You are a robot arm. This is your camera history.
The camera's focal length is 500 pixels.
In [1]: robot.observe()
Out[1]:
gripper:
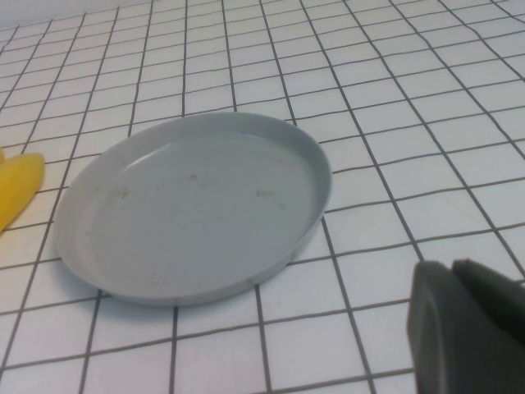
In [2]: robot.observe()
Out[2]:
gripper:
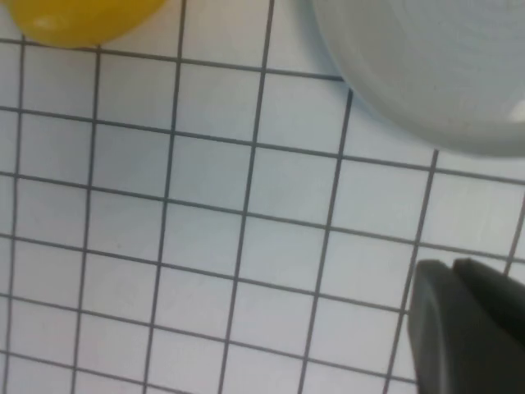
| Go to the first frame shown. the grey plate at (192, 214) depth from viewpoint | 35 cm |
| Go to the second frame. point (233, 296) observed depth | 29 cm |
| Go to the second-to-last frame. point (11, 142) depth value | 46 cm |
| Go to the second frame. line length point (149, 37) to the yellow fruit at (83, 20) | 5 cm |
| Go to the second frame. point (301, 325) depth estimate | 29 cm |
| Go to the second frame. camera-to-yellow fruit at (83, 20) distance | 24 cm |
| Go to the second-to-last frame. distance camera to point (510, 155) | 35 cm |
